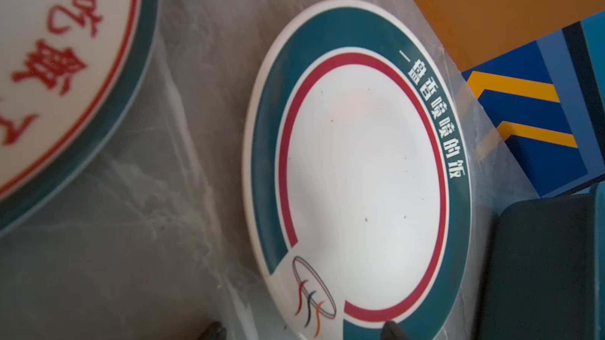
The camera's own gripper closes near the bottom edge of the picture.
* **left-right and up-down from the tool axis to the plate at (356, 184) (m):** right: 0.032, then up: 0.026
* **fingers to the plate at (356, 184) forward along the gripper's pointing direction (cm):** 7.1
